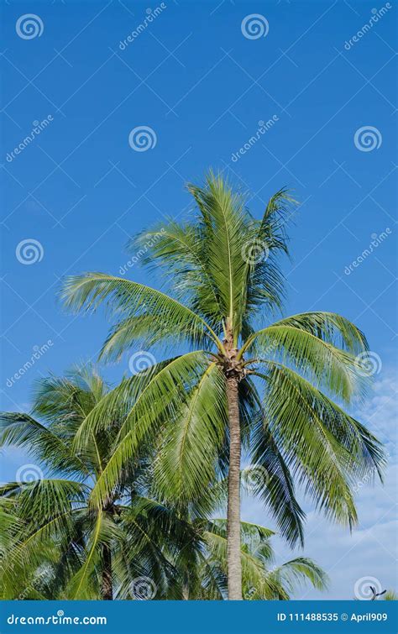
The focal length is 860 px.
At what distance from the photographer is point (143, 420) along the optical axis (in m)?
14.3

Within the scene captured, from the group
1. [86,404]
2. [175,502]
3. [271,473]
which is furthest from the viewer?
[86,404]

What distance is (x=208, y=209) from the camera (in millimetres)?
16203

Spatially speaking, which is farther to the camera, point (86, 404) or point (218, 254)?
point (86, 404)

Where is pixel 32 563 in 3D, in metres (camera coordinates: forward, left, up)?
(17.28, 3.35, -4.96)

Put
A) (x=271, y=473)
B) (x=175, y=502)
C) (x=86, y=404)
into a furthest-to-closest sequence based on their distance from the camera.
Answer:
(x=86, y=404) → (x=271, y=473) → (x=175, y=502)

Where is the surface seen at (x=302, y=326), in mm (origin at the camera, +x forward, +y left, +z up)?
(15352, -1849, -165)

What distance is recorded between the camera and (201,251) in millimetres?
16234

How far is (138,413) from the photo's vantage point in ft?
47.0

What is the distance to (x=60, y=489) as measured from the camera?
17.8m

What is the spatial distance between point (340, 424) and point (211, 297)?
132 inches

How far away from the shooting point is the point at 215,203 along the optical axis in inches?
635

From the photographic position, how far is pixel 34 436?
18.8 metres

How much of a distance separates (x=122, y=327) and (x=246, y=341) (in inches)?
90.9

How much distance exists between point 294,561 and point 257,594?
37.7ft

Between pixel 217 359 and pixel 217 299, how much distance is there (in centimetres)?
141

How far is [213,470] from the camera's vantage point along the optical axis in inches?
579

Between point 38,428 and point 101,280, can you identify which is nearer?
point 101,280

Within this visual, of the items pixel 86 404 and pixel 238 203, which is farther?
pixel 86 404

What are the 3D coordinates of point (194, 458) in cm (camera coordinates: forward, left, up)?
(1390, 7, -228)

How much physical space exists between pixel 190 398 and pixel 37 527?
5384 millimetres

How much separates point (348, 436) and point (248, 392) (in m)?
2.37

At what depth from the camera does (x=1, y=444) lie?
18422mm
